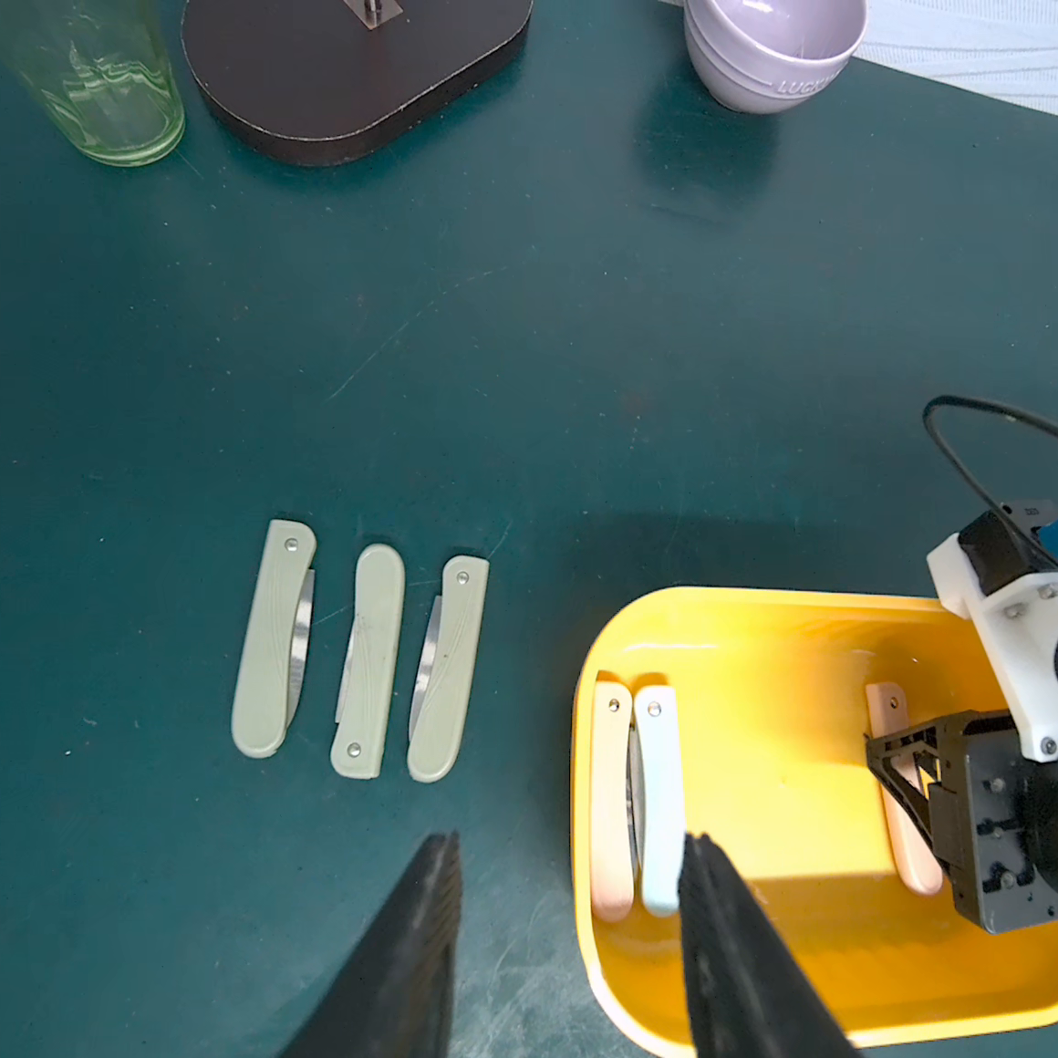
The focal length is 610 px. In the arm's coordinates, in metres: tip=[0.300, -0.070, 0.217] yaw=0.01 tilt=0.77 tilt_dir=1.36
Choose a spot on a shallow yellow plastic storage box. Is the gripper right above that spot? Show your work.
Shallow yellow plastic storage box: pixel (770, 658)
Spot straight below the gripper: (487, 774)
Error right in the picture: about 0.146 m
Error up in the picture: about 0.053 m
Picture right, in the arm's axes = (cos(yaw), sin(yaw)) = (cos(0.01), sin(0.01)) = (1.000, 0.010)
Picture up, in the arm's axes = (-sin(yaw), cos(yaw)) = (-0.010, 1.000)
Move = error right * picture right + error up * picture up = 0.146 * (1.000, 0.010) + 0.053 * (-0.010, 1.000) = (0.145, 0.054) m
New position = tip + move = (0.300, -0.070) + (0.145, 0.054) = (0.445, -0.016) m
Length of the move = sqrt(0.145^2 + 0.054^2) = 0.155 m
Lined up (within 0.02 m)? 0.155 >= 0.02, so no
